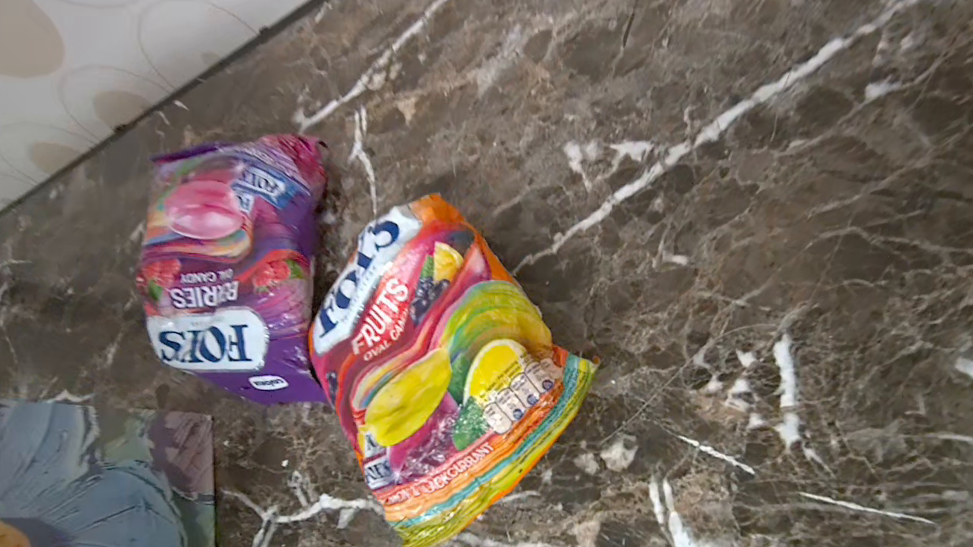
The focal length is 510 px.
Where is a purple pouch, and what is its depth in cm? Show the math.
Position in the image: (229, 249)
Opposite edges: (139, 268), (312, 269)
Apparent size = sqrt((312 - 139)^2 + (269 - 268)^2) = 173 px
Physical size: about 10.6 cm
Distance from the camera = focal length * physical size / apparent size = 510 * 10.6 / 173 = 31.2 cm
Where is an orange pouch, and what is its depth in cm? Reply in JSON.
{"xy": [456, 392], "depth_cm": 20.4}
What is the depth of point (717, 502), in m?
0.20
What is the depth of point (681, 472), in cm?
20.7
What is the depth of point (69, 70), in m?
0.42
